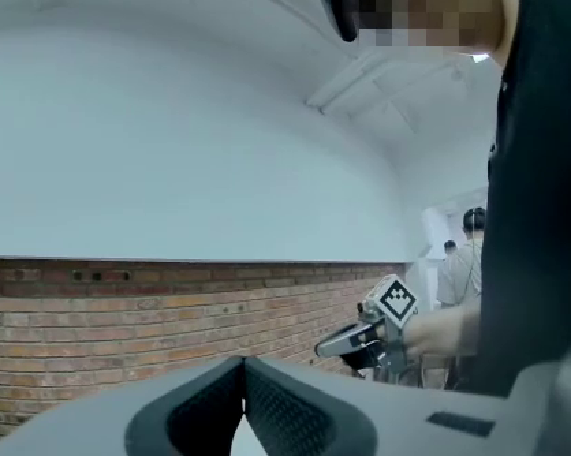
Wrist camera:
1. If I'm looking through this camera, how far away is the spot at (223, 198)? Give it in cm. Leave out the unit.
91.0
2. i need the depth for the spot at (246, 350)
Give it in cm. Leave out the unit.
91.4
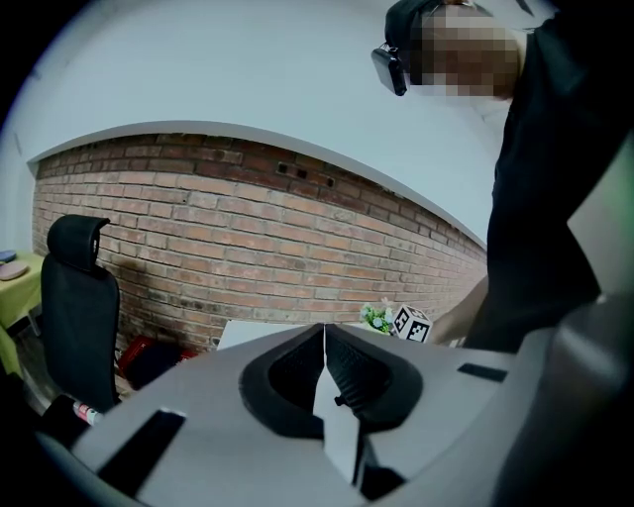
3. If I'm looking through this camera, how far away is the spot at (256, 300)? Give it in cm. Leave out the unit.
56.6
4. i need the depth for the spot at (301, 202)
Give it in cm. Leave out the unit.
55.7
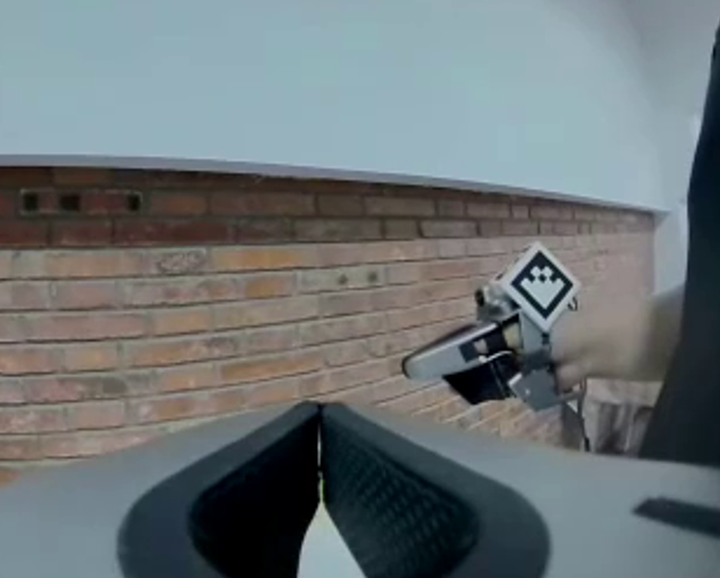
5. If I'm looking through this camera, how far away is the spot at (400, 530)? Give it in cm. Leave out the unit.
8.1
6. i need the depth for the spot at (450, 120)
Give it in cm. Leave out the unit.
79.7
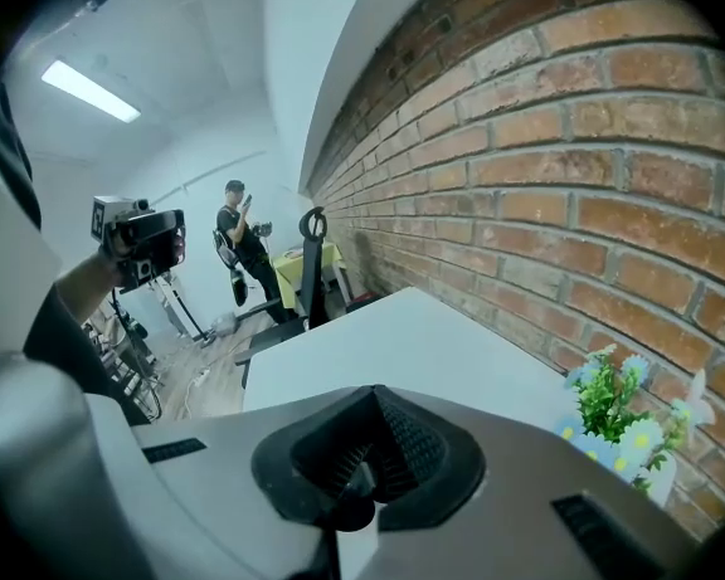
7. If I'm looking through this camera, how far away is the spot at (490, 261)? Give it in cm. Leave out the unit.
32.8
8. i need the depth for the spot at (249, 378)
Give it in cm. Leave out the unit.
46.6
